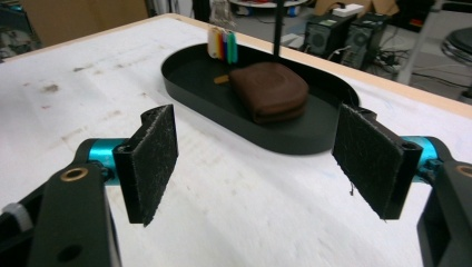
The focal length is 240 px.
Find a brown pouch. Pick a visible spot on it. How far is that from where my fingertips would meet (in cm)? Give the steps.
Where the fingertips would meet: pixel (254, 147), depth ≈ 11.2 cm
Brown pouch: pixel (271, 89), depth ≈ 30.7 cm
Ahead = object depth - fingertip depth = 30.7 - 11.2 = 19.5 cm
Right of the fingertips ≈ 3.6 cm
Down from the fingertips ≈ -6.2 cm
Distance = sqrt(ahead^2 + right^2 + down^2) = sqrt(19.5^2 + 3.6^2 + (-6.2)^2) = 20.8 cm
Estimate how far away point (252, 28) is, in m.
2.547
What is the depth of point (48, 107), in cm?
34.5
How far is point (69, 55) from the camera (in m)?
0.483
